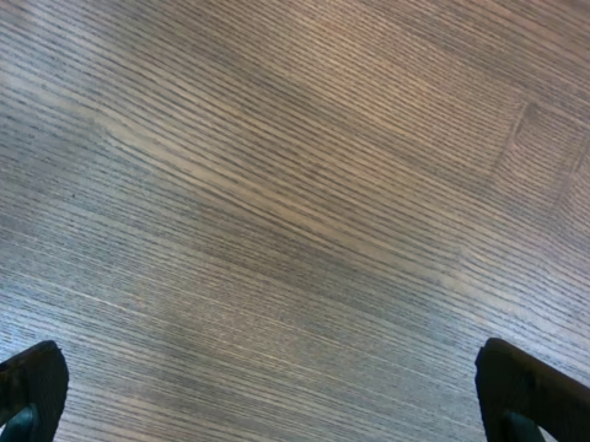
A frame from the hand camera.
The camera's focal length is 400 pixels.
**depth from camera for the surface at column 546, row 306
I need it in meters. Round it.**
About 0.20 meters

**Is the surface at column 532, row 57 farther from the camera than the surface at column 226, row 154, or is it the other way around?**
The surface at column 532, row 57

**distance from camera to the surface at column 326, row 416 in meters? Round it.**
About 0.18 meters

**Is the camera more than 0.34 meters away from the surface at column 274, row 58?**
No

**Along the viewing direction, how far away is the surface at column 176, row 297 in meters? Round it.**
About 0.16 meters

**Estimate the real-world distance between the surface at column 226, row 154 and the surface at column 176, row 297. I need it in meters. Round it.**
About 0.06 meters

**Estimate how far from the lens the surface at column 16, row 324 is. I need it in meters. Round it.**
About 0.15 meters

